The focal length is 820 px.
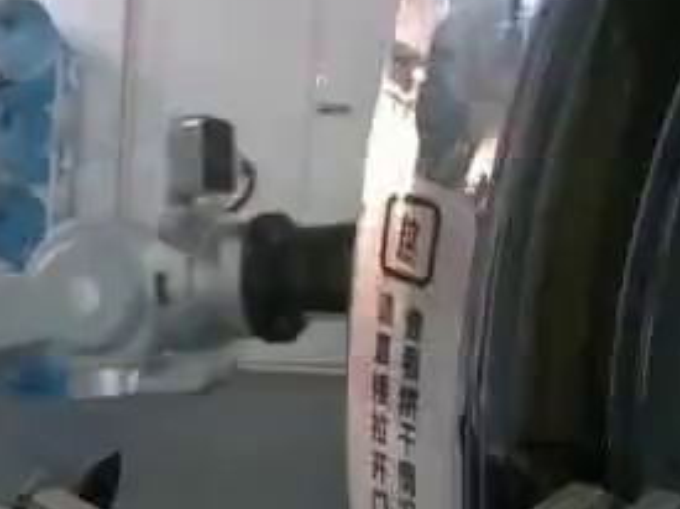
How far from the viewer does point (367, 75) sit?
2998 millimetres

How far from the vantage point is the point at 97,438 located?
6.546 ft

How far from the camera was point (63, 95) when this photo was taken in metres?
2.732

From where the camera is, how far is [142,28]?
2894mm

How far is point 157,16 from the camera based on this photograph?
9.512ft

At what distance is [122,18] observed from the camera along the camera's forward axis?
2880 millimetres

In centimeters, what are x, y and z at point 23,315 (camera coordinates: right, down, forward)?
(-16.9, 3.2, 42.3)

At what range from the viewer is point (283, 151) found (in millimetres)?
2969

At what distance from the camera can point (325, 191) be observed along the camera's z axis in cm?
298.7

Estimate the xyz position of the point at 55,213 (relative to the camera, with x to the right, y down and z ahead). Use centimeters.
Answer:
(-98.3, -14.0, 274.8)

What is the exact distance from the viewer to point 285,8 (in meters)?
2.962
